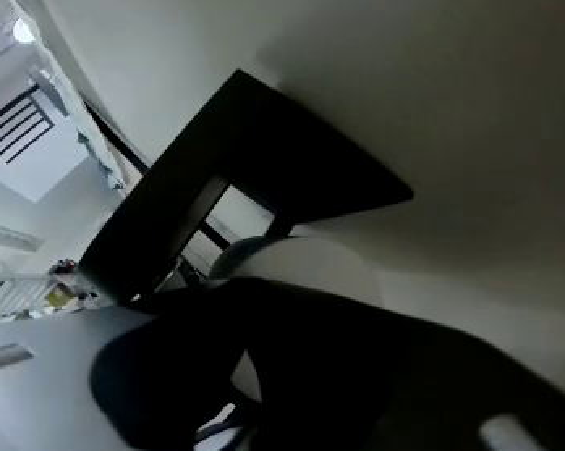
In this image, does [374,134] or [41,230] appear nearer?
[374,134]

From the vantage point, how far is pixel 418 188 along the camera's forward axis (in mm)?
100

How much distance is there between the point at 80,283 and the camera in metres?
2.425

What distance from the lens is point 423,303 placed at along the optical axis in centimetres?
23.5

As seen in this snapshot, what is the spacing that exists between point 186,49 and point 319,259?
0.445 feet

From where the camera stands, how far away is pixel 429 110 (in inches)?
2.54

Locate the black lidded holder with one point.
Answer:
(258, 155)

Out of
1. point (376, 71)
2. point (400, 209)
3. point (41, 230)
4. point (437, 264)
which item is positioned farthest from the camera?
point (41, 230)

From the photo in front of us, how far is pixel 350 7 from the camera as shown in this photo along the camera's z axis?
4.8 cm

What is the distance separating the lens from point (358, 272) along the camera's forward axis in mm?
147

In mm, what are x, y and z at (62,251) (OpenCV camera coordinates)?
(-2965, 543, 2667)

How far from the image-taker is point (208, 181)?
84mm

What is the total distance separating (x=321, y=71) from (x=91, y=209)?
3.700 meters

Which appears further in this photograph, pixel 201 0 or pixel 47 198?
pixel 47 198

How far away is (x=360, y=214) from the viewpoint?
0.152m

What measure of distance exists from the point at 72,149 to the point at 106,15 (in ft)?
9.307

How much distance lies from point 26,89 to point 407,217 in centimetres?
421.4

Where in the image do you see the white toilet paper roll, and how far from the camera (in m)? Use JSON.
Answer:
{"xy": [305, 256], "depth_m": 0.134}

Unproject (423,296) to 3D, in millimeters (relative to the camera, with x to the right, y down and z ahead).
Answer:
(128, 69, 218)
